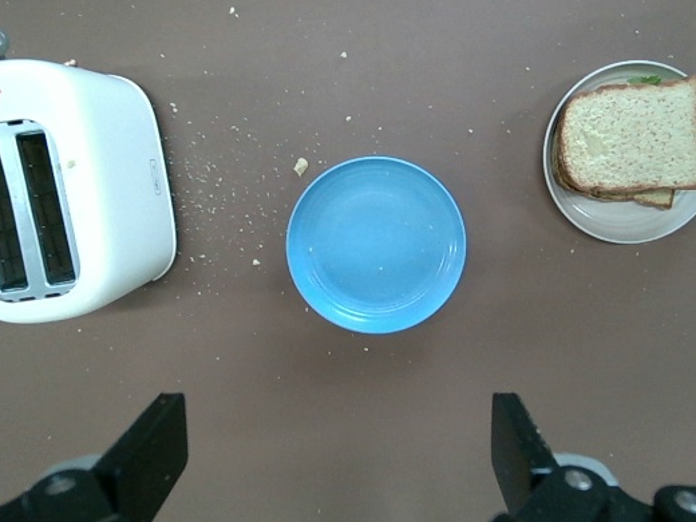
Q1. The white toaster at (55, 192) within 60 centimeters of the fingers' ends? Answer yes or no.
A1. Yes.

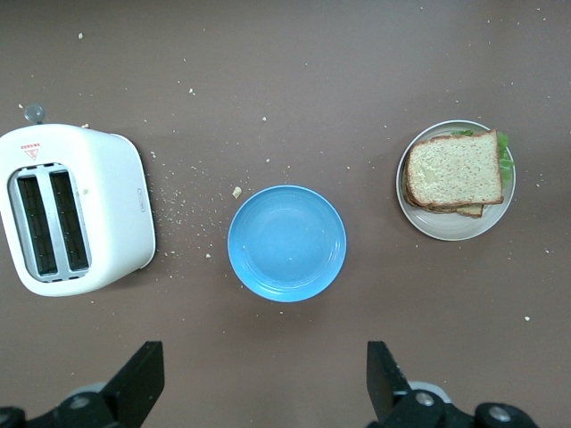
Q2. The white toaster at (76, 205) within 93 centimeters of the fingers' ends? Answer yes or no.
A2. Yes.

